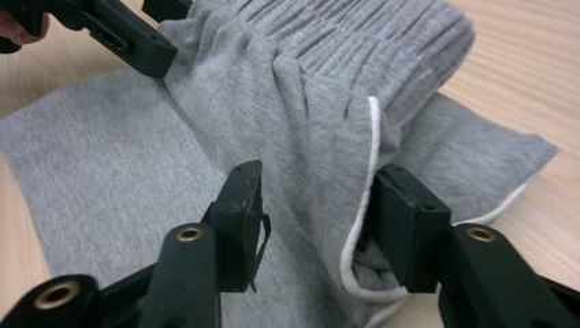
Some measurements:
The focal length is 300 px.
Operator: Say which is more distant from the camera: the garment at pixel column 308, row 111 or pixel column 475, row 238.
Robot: The garment at pixel column 308, row 111
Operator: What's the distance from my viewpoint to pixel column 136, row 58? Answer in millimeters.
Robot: Approximately 150 mm
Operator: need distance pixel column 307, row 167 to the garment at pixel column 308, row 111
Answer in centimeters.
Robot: Approximately 1.9 cm
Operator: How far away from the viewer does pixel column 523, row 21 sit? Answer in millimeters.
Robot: Approximately 190 mm
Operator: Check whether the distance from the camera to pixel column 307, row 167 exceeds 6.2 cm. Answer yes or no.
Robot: Yes
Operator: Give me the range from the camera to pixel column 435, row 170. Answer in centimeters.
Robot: Approximately 9.3 cm
